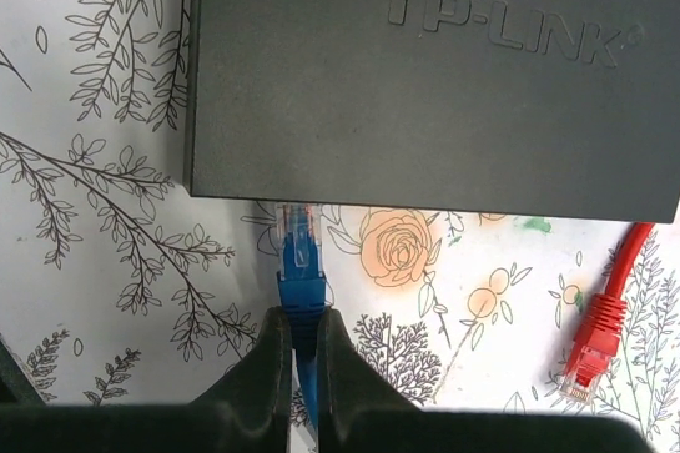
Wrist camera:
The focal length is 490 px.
1. Direction check: does moving the red plug to the matte black switch box @ 490,82 mean going left or right in the image?
left
2. Judging by the image, which way, down or up, should the red plug go to reach the matte black switch box @ 490,82?
up
3. Is the red plug supposed to come closer to the camera or go farther from the camera to get to the matte black switch box @ 490,82?
closer
